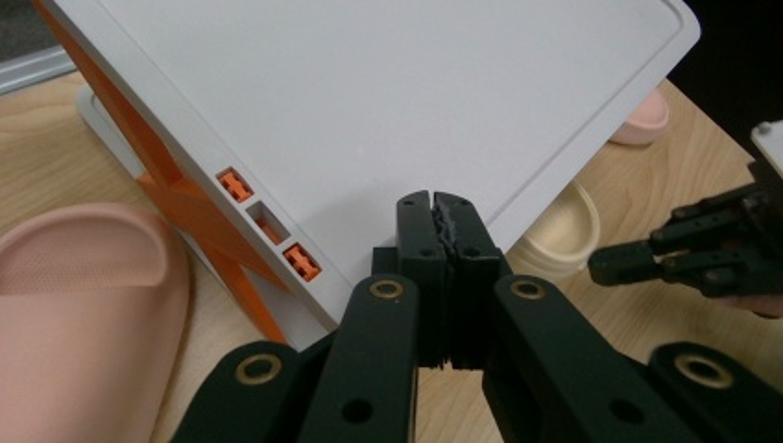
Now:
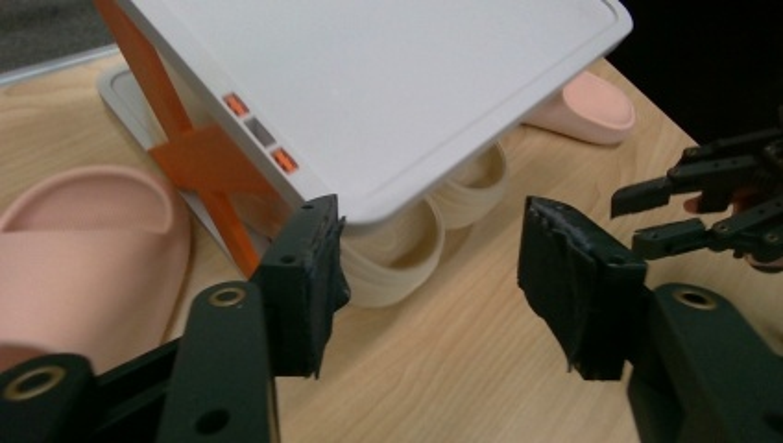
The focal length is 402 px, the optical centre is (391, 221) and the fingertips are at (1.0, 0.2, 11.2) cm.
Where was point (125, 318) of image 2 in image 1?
[117, 397]
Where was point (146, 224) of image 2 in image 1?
[138, 274]
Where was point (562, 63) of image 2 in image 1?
[626, 88]
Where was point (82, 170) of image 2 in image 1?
[61, 213]
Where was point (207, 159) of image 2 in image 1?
[202, 220]
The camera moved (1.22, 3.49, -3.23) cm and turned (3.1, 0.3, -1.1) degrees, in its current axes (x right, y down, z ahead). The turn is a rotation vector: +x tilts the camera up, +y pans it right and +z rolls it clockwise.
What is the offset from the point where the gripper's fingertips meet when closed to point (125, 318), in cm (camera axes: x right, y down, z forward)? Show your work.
In image 1: (117, 397)
Lens distortion: small
With the camera's turn undone = (117, 397) rotated by (-3.1, -0.3, 1.1) degrees = (103, 419)
Disparity in y = 419 - 318 = 101 px
Pixels from centre = 419 - 221 = 198 px
Depth = (focal length × move down - pixels from centre × move ahead) / disparity = (402 × 3.49 - 198 × (-3.23)) / 101 = (1402.98 - (-639.54)) / 101 = 2042.52 / 101 = 20.2 cm
Right of the camera = (x - centre x) × depth / focal length = (125 - 391) × 20.2 / 402 = -13.4 cm
Down from the camera = (y - centre y) × depth / focal length = (318 - 221) × 20.2 / 402 = 4.9 cm
From the fingertips = (right, down, depth) - fingertips = (-13.4, 4.9, 20.2) - (1.0, 0.2, 11.2) = (-14.4, 4.7, 9.0) cm
Between the fingers? no
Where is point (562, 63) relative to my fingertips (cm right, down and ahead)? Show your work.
In image 1: (626, 88)
Lens distortion: small
With the camera's turn undone = (626, 88) rotated by (-3.1, -0.3, 1.1) degrees = (622, 116)
Disparity in x = 622 - 562 = 60 px
Pixels from centre = 622 - 391 = 231 px
Depth = (focal length × move right - pixels from centre × move ahead) / disparity = (402 × 1.22 - 231 × (-3.23)) / 60 = (490.44 - (-746.13)) / 60 = 1236.57 / 60 = 20.6 cm
Right of the camera = (x - centre x) × depth / focal length = (562 - 391) × 20.6 / 402 = 8.8 cm
Down from the camera = (y - centre y) × depth / focal length = (63 - 221) × 20.6 / 402 = -8.1 cm
From the fingertips = (right, down, depth) - fingertips = (8.8, -8.1, 20.6) - (1.0, 0.2, 11.2) = (7.8, -8.3, 9.4) cm
Between the fingers? no
